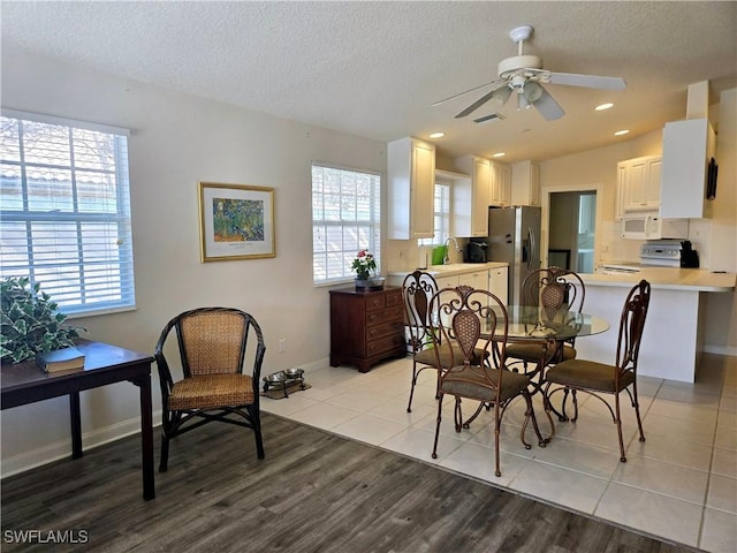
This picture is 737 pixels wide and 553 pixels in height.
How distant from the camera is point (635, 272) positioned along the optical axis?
524 cm

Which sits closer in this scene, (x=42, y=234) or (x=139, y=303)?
(x=42, y=234)

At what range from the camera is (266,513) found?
2.26 metres

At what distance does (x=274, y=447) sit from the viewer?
2.94m

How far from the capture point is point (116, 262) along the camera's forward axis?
3008 mm

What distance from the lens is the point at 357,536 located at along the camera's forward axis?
2.08 meters

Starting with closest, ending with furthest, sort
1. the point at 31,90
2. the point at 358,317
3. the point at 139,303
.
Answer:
the point at 31,90, the point at 139,303, the point at 358,317

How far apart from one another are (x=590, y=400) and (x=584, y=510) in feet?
5.29

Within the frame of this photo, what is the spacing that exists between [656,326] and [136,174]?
4.45m

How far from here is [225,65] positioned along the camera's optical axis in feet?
9.78

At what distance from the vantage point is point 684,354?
4.08 metres

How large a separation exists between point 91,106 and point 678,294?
4746 mm

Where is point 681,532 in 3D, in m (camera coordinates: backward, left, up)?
(-2.06, -1.40, -1.14)

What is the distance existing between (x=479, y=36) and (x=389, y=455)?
8.74ft

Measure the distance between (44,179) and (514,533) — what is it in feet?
10.1

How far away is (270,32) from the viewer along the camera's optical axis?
264 centimetres

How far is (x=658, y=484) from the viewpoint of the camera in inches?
96.9

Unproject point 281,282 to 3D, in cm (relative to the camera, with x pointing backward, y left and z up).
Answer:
(-418, 79, -6)

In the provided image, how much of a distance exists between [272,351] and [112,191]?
1.87 meters

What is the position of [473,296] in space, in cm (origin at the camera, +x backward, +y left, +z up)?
(-561, -128, -24)

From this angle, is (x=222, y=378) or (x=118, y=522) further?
(x=222, y=378)

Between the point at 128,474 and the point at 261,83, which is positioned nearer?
the point at 128,474

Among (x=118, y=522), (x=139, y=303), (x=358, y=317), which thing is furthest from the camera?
(x=358, y=317)
